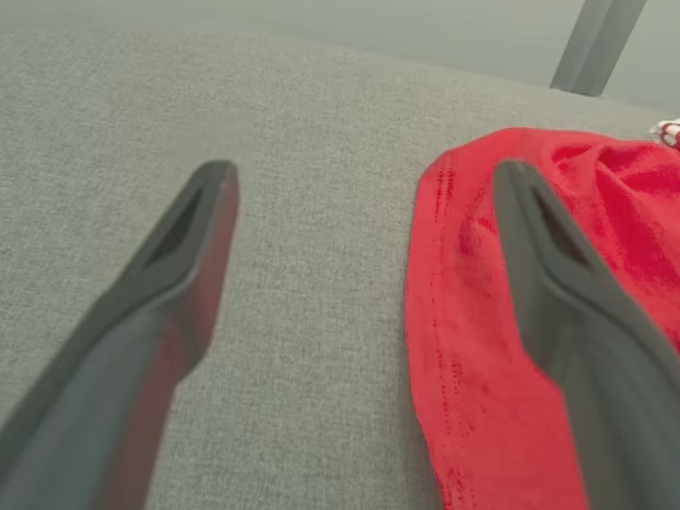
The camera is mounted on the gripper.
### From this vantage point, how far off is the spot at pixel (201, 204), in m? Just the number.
0.096

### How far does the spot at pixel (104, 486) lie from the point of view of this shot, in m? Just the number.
0.067

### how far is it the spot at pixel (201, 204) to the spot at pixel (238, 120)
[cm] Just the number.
29.1

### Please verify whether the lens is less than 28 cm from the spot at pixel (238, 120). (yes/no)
no

